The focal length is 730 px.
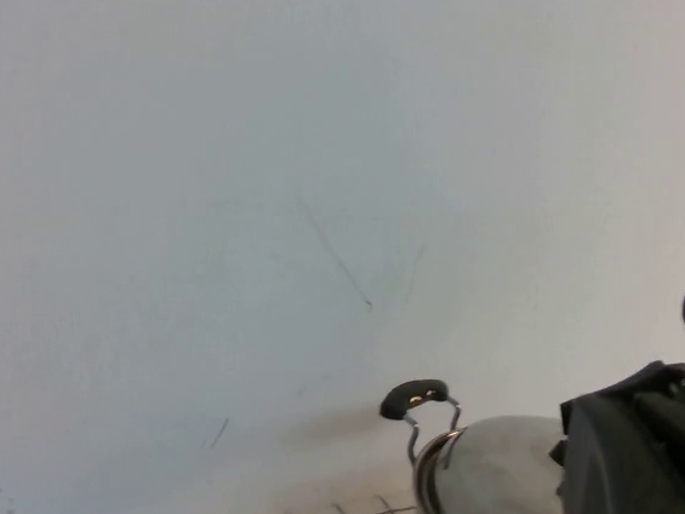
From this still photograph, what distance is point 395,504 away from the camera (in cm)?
67.7

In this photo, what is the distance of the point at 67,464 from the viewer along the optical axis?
0.517 m

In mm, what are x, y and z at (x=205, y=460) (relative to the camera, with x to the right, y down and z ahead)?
(-106, 158, 568)

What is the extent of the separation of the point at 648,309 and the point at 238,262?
0.463 m

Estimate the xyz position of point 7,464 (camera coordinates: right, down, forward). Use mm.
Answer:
(-226, 141, 496)

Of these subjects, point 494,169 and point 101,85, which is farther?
point 494,169

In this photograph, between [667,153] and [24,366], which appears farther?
[667,153]

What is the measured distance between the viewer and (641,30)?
584 millimetres

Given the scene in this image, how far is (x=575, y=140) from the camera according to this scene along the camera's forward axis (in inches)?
23.76

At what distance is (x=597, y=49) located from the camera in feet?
1.868

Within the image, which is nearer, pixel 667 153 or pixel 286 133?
pixel 286 133

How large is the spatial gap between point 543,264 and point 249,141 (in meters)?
0.311

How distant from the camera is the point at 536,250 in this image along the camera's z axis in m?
0.639

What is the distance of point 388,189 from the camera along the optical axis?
537 millimetres

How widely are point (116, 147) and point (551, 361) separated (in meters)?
0.466

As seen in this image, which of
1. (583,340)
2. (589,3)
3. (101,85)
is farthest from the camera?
(583,340)

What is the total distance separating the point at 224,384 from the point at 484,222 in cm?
24.3

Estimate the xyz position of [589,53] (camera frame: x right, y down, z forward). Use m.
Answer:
(0.189, -0.156, 0.568)

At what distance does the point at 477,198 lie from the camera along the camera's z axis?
0.581m

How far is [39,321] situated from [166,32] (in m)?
0.192

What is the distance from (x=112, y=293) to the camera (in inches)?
18.44

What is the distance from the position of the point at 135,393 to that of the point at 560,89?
390 mm

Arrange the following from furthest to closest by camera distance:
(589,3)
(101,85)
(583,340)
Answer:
(583,340) → (589,3) → (101,85)
